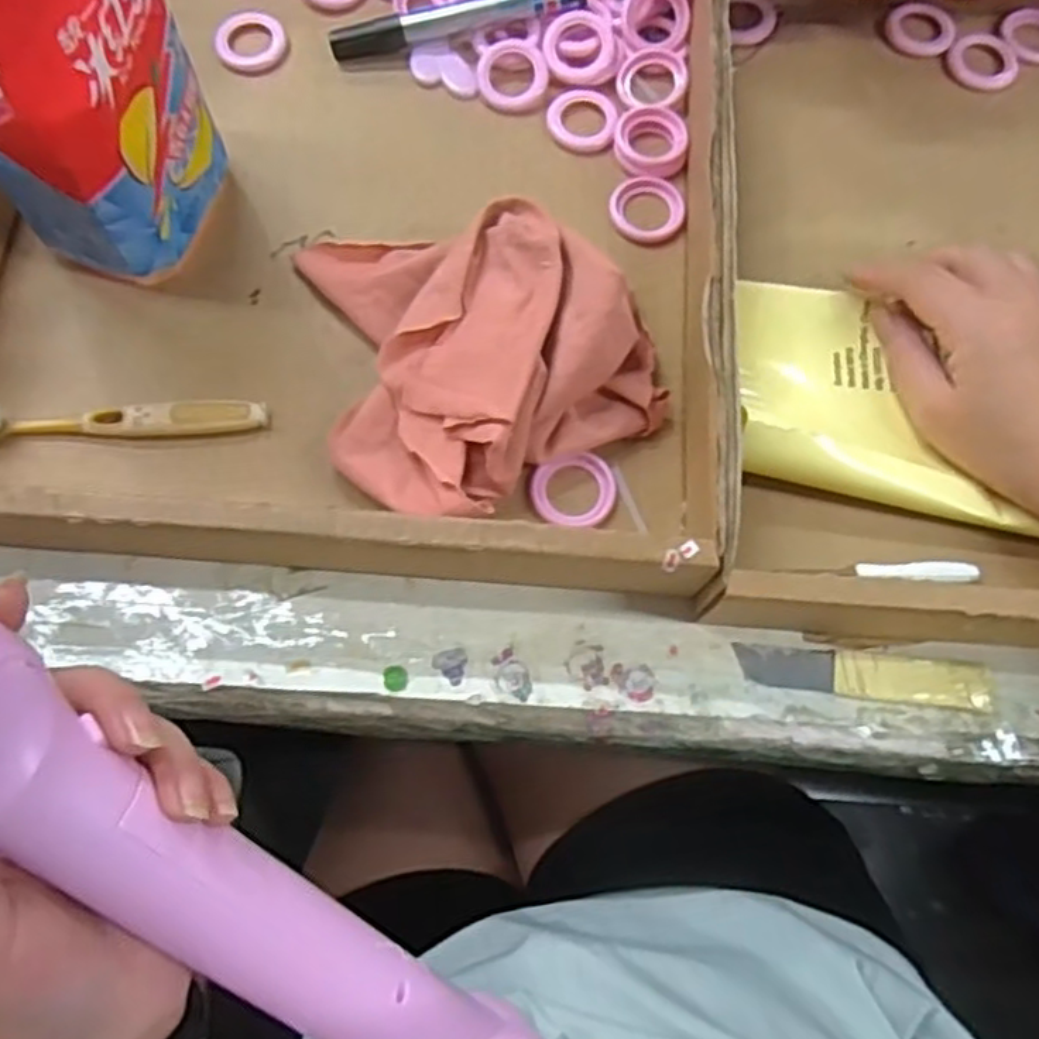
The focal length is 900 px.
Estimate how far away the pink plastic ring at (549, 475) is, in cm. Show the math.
Edges: (527, 491), (618, 491)
Actual size ≈ 4.0 cm
Size in pixels = 618 − 527 = 91 px
Distance = focal length × actual size / size in pixels = 900 × 4.0 / 91 = 39.6 cm
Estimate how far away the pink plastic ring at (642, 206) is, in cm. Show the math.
Edges: (607, 211), (686, 211)
Actual size ≈ 4.0 cm
Size in pixels = 686 − 607 = 79 px
Distance = focal length × actual size / size in pixels = 900 × 4.0 / 79 = 45.6 cm
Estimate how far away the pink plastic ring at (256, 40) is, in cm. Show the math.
Edges: (213, 44), (288, 44)
Actual size ≈ 4.0 cm
Size in pixels = 288 − 213 = 75 px
Distance = focal length × actual size / size in pixels = 900 × 4.0 / 75 = 48.0 cm
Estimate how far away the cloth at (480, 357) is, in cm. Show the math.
Edges: (329, 443), (657, 364)
Actual size ≈ 15.0 cm
Size in pixels = √((657 − 329)² + (443 − 364)²) = 337 px
Distance = focal length × actual size / size in pixels = 900 × 15.0 / 337 = 40.1 cm
